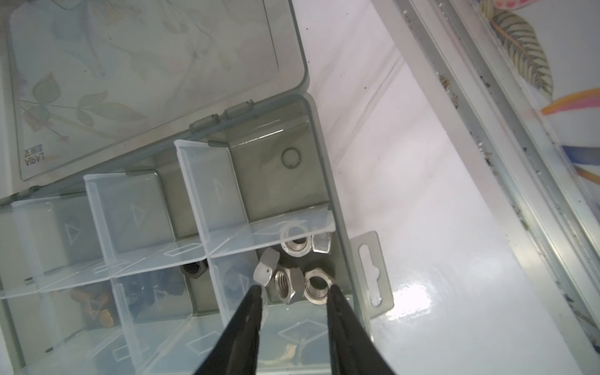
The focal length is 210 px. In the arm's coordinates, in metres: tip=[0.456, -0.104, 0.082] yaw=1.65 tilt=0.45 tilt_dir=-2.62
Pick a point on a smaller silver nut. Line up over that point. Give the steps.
Smaller silver nut: at (298, 246)
Going straight down, the gripper lands at: (310, 251)
Error right in the image: about -0.009 m
Error up in the image: about 0.002 m
Image right, in the arm's axes = (cos(yaw), sin(yaw)) = (cos(1.65), sin(1.65)) = (-0.079, 0.997)
Image up, in the arm's axes = (-sin(yaw), cos(yaw)) = (-0.997, -0.079)
Move = error right * image right + error up * image up = -0.009 * (-0.079, 0.997) + 0.002 * (-0.997, -0.079) = (-0.001, -0.009) m
New position = tip + move = (0.456, -0.104) + (-0.001, -0.009) = (0.455, -0.113) m
Distance to move = sqrt((-0.001)^2 + (-0.009)^2) = 0.009 m
Lined up before the move (within 0.02 m)? 0.009 < 0.02, so yes
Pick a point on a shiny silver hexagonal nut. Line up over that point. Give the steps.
Shiny silver hexagonal nut: at (269, 258)
Going straight down, the gripper lands at: (310, 251)
Error right in the image: about -0.029 m
Error up in the image: about -0.006 m
Image right, in the arm's axes = (cos(yaw), sin(yaw)) = (cos(1.65), sin(1.65)) = (-0.079, 0.997)
Image up, in the arm's axes = (-sin(yaw), cos(yaw)) = (-0.997, -0.079)
Move = error right * image right + error up * image up = -0.029 * (-0.079, 0.997) + (-0.006) * (-0.997, -0.079) = (0.008, -0.028) m
New position = tip + move = (0.456, -0.104) + (0.008, -0.028) = (0.464, -0.132) m
Distance to move = sqrt(0.008^2 + (-0.028)^2) = 0.029 m
Lined up before the move (within 0.02 m)? 0.029 >= 0.02, so no
